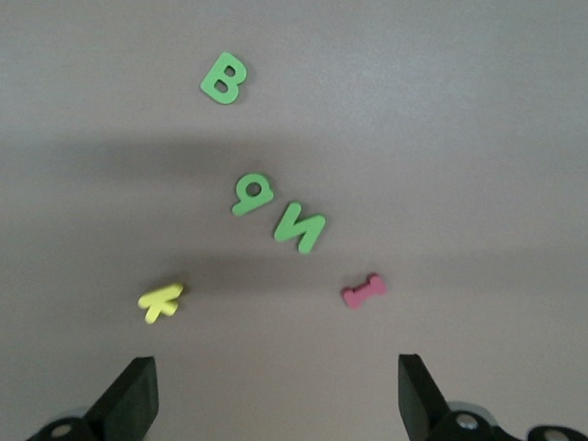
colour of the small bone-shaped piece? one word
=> pink
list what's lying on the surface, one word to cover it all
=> letters
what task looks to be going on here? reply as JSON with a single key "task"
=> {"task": "picking up or arranging small toy letters on a flat surface"}
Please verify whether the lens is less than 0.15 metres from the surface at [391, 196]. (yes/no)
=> no
